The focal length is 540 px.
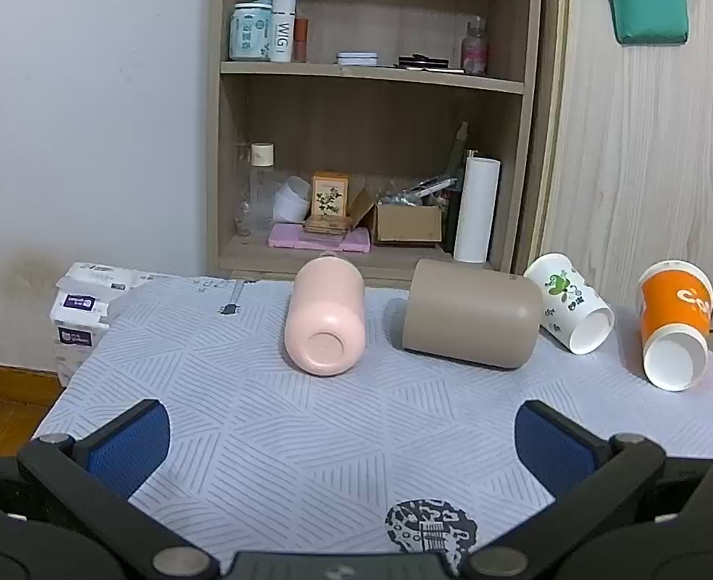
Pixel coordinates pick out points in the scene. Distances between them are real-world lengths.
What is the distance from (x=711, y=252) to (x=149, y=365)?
2.872ft

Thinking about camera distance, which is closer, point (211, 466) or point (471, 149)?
point (211, 466)

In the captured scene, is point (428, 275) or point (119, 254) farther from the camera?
point (119, 254)

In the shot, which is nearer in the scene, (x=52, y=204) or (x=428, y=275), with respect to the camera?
(x=428, y=275)

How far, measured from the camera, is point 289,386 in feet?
1.25

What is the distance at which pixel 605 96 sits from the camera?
2.275 feet

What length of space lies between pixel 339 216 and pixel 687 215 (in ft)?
2.03

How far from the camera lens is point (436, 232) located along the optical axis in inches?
37.26

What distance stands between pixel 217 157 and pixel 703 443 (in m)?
0.73

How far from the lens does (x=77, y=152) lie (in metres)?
1.11

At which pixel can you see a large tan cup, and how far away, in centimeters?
[469, 315], 40.7 centimeters

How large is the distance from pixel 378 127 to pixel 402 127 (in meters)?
0.05

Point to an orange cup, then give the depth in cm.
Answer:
(674, 325), 40.3 cm

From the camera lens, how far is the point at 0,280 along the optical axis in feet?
4.01

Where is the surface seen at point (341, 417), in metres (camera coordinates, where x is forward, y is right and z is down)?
(0.353, -0.010, 0.085)

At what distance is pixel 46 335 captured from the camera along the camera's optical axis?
1286 millimetres

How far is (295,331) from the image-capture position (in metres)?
0.38

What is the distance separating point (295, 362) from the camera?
39.3 cm

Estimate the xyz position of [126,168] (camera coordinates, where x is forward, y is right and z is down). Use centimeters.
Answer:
(113.2, -52.3, -27.6)

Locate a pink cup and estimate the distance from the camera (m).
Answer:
(325, 319), 0.381 m

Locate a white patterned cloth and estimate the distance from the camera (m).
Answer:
(300, 433), 0.330 m
